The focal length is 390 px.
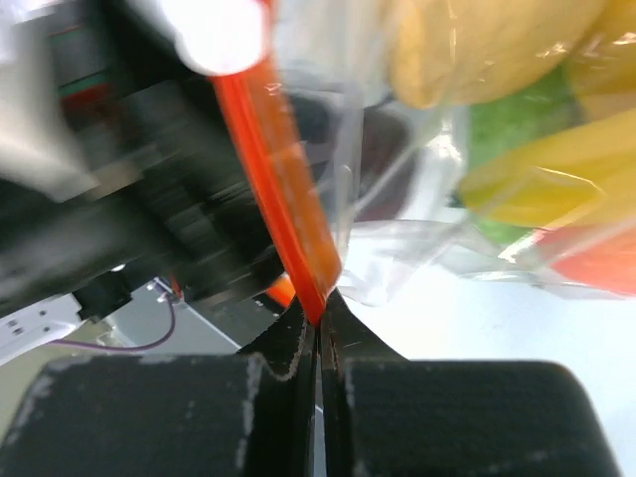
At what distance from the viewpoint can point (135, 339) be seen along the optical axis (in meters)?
0.83

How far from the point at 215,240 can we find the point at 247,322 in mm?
402

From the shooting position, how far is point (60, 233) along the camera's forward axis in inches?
5.08

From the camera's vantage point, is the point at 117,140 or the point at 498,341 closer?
the point at 117,140

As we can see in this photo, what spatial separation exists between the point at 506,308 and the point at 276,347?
9.84 inches

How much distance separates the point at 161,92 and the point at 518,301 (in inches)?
10.42

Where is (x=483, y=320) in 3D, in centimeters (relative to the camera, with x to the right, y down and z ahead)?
(13.2, 6.6, 29.7)

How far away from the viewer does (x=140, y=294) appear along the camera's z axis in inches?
27.51

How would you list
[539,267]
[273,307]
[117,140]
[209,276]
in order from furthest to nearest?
[273,307] > [539,267] > [209,276] > [117,140]

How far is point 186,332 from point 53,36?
0.61 m

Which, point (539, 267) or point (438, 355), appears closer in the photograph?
point (539, 267)

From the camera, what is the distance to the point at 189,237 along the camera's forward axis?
130mm

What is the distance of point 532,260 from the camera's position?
252mm

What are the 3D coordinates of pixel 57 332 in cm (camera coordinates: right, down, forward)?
(-29.8, 11.2, 43.9)

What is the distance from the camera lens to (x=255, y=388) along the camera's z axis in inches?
1.40

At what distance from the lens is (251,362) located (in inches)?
1.36

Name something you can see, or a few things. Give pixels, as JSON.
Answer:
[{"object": "yellow banana", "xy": [556, 169]}]

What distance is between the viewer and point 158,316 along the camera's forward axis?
69.4 centimetres
